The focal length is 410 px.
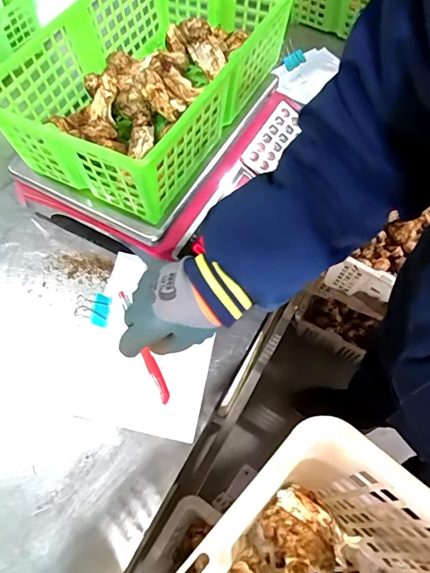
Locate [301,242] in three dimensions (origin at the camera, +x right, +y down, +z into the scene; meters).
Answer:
(0.072, -0.038, 0.350)

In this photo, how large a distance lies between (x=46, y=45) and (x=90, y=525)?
0.51 m

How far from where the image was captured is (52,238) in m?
0.56

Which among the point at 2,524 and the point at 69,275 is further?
the point at 69,275

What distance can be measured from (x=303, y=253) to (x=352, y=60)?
0.491 ft

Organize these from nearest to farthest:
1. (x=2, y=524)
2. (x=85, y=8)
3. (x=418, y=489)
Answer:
(x=418, y=489) → (x=2, y=524) → (x=85, y=8)

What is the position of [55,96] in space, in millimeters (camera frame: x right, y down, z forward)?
(-187, -222, 464)

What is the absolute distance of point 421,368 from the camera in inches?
15.17

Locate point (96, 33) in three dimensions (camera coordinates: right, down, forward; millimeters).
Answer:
(-144, -305, 479)

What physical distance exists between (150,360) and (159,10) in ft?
1.57

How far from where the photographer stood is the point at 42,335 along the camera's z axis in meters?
0.49

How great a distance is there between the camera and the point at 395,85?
0.901 ft

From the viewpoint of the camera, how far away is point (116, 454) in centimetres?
43.1

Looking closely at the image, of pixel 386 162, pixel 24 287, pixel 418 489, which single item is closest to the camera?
pixel 418 489

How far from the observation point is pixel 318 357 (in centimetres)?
117.0

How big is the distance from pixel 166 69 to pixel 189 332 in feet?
0.99

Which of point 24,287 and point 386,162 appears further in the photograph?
point 24,287

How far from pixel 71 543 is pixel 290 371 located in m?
0.85

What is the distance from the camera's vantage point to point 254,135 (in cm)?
53.0

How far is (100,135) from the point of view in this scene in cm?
44.7

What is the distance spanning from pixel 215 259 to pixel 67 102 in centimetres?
29.3

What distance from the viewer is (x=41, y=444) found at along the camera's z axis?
43.0cm
